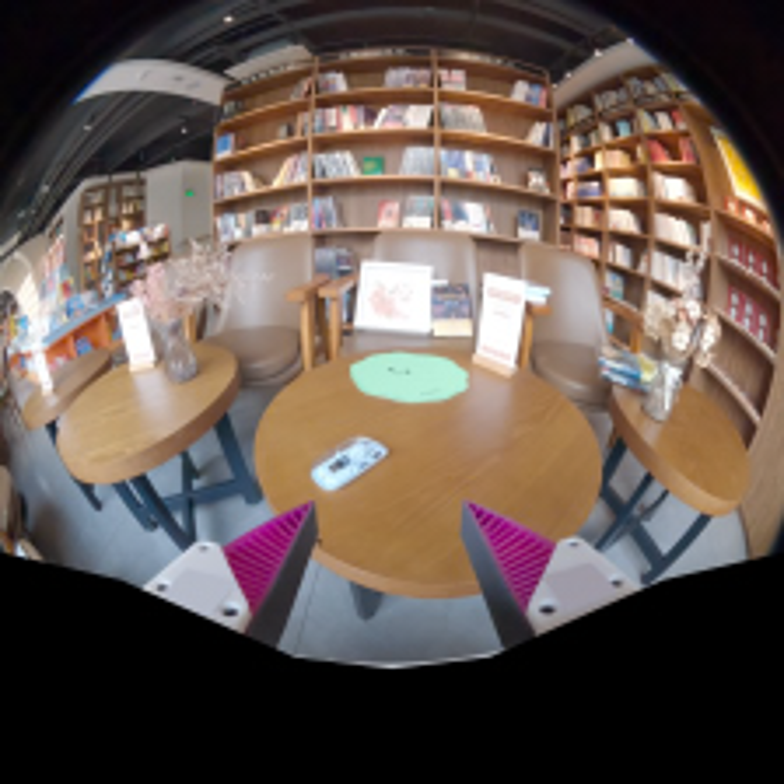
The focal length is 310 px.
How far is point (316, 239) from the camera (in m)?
2.176
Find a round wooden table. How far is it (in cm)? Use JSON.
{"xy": [456, 474], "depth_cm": 41.1}
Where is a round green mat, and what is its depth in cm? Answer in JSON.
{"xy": [411, 379], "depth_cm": 63.9}
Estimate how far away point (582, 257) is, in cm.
113.2
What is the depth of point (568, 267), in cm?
114.7
